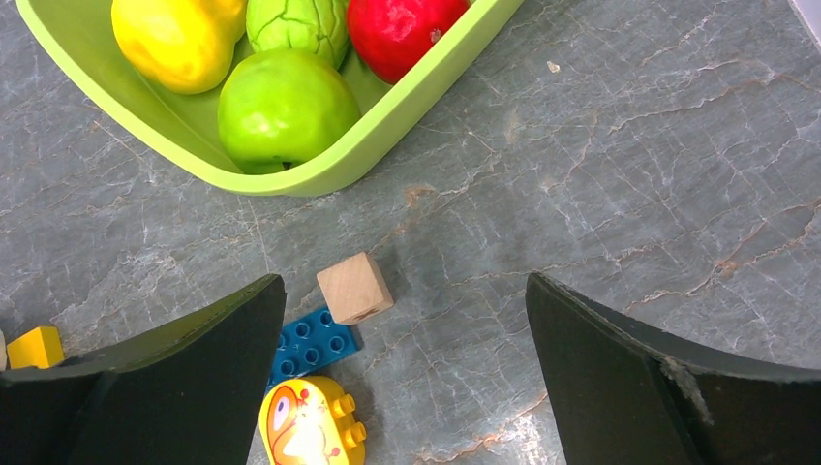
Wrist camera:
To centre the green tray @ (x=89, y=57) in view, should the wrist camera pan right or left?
Left.
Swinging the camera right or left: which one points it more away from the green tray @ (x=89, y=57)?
Right.
